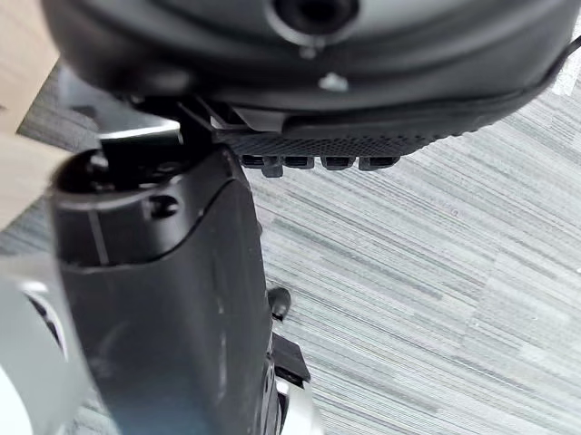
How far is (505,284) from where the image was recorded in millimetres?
665

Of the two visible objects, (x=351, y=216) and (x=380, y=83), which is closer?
(x=380, y=83)

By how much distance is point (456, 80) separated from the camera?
48 mm

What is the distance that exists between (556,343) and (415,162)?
1.932 feet

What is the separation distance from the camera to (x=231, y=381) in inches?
2.56

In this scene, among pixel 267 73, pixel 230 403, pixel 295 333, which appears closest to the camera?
pixel 267 73

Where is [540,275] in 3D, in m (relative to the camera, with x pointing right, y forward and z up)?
(0.600, 0.675, -0.132)

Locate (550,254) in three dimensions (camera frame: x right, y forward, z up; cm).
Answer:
(62.8, 67.7, -8.0)

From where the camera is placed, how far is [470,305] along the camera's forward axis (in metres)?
0.657

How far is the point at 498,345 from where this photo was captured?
0.668 metres

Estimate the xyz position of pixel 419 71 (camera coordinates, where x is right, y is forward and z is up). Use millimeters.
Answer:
(20, 46, 25)

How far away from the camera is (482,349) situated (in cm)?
66.4

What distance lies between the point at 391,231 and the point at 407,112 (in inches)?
24.15

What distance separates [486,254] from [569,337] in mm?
329

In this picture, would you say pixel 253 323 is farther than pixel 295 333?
No

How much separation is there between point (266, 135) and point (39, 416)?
0.165m

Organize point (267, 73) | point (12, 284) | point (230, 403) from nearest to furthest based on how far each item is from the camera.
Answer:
point (267, 73) → point (230, 403) → point (12, 284)

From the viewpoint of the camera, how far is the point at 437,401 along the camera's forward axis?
0.656 metres

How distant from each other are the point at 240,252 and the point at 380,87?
46mm

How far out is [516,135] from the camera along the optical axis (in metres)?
0.667

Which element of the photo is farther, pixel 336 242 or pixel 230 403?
pixel 336 242

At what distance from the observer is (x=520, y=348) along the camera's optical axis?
2.214ft

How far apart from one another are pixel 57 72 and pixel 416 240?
86.7cm
